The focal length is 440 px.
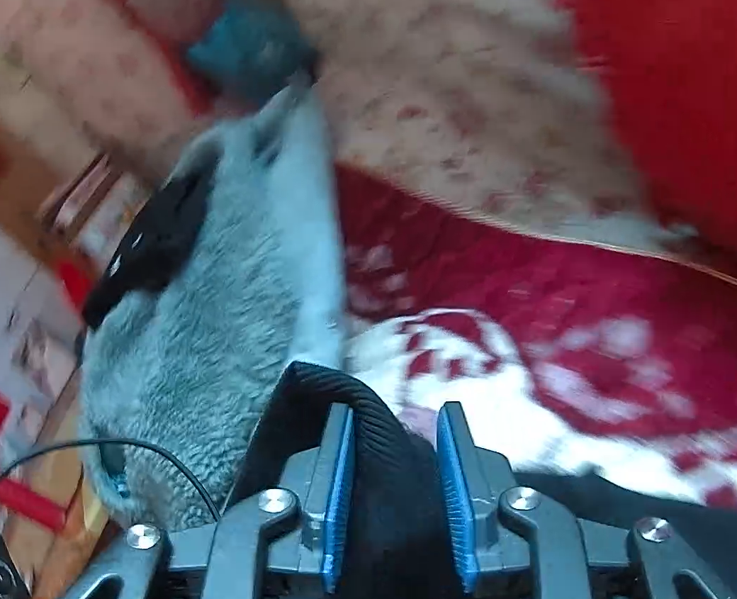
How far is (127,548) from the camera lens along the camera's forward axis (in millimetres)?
62

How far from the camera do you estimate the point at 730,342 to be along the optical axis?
0.181 meters

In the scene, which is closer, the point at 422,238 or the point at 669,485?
the point at 669,485

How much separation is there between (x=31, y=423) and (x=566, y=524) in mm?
2059

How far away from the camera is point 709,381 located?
0.177 meters

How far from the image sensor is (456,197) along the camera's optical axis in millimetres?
443

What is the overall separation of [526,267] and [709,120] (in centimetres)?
19.0

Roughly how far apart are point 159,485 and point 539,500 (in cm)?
36.0

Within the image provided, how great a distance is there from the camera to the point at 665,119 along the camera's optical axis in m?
0.192

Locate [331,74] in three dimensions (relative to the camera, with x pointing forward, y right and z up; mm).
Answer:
(714, -70, 405)

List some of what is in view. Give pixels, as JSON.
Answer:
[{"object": "ribbed black band", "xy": [376, 441]}, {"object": "pants", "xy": [701, 548]}]

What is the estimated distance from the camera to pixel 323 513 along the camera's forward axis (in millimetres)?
77

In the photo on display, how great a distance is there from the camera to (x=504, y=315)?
0.311 metres

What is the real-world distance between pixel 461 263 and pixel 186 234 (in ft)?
0.850

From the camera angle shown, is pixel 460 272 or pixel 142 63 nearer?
pixel 460 272

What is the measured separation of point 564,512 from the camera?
0.238 ft

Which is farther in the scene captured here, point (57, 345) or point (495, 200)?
point (57, 345)

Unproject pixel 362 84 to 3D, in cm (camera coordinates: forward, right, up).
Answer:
(60.6, -1.2, 32.5)
